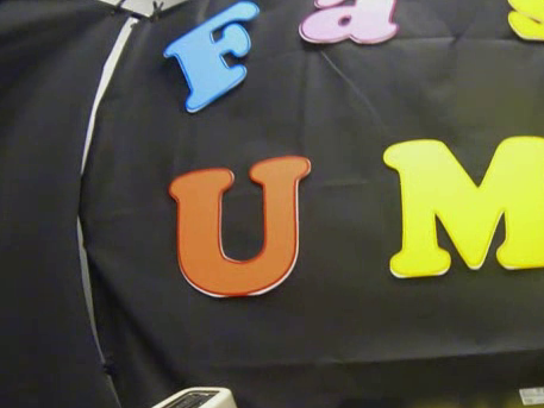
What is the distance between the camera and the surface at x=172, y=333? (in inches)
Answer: 31.7 inches
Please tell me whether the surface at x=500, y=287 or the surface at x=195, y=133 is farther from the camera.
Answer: the surface at x=195, y=133
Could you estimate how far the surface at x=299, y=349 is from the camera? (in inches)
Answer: 27.1 inches
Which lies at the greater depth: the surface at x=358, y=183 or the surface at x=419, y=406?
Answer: the surface at x=358, y=183
